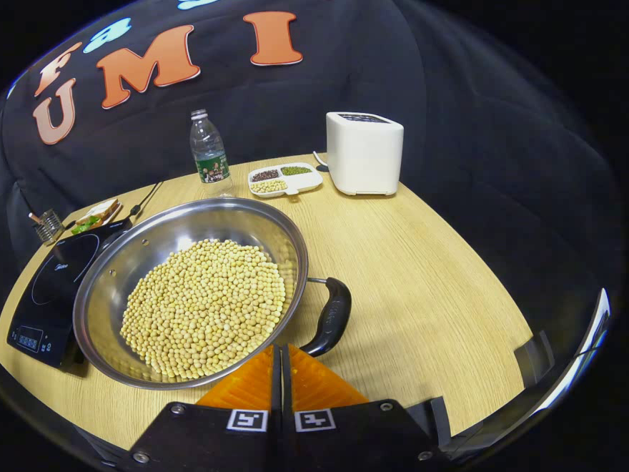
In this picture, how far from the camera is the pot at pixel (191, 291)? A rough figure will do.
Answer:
It's roughly 24 cm from the lens.
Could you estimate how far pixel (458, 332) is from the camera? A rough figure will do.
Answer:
Its depth is about 20 cm.
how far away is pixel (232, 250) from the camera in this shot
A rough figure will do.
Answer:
Pixel (232, 250) sits about 29 cm away.
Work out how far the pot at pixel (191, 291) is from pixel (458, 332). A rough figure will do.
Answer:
I'd say 31 cm.
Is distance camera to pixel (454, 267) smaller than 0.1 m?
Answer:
No.
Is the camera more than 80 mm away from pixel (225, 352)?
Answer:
Yes.
